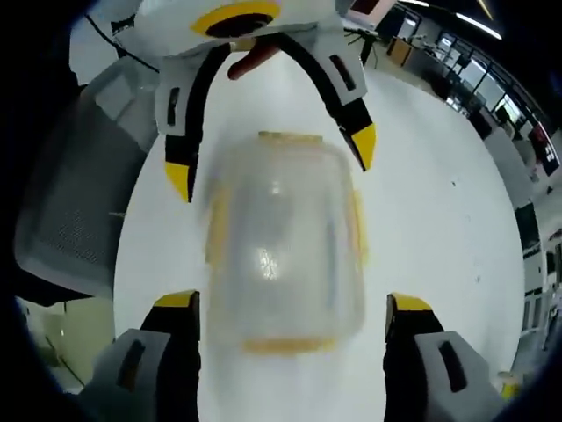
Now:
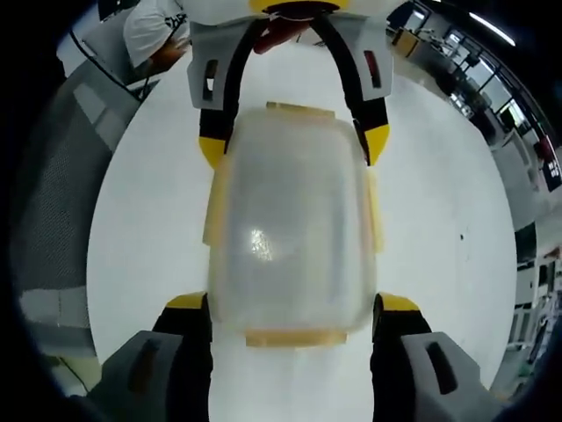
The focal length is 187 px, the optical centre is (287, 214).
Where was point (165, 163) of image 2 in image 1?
[223, 120]
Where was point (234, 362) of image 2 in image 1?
[285, 258]
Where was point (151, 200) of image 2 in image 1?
[213, 141]
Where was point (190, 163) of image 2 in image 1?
[245, 120]
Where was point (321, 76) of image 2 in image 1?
hidden
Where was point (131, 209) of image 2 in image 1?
hidden
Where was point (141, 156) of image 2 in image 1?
hidden
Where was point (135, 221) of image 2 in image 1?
hidden
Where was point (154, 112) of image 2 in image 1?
hidden
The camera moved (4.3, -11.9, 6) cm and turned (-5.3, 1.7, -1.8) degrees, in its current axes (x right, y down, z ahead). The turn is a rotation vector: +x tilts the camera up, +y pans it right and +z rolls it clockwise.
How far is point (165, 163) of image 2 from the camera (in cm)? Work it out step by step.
Same point in image 1: (223, 120)
Lens distortion: too large to triangulate
Depth ≈ 18.9 cm
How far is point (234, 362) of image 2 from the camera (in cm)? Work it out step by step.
Same point in image 1: (285, 258)
Lens distortion: too large to triangulate
Depth ≈ 13.6 cm
